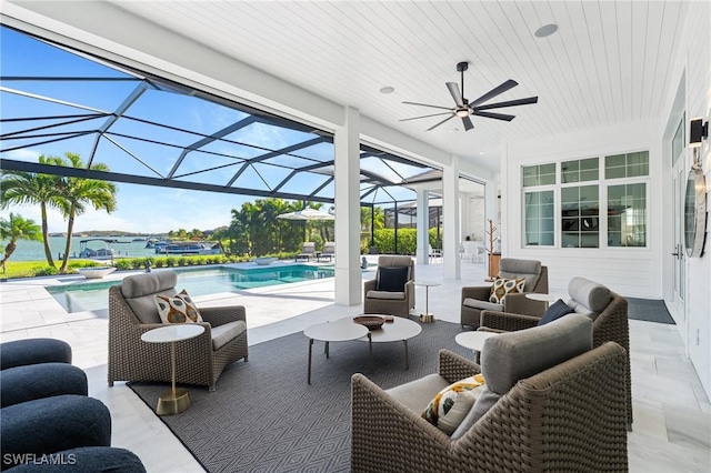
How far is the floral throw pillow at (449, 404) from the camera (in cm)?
133.4
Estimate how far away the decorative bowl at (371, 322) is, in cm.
338.3
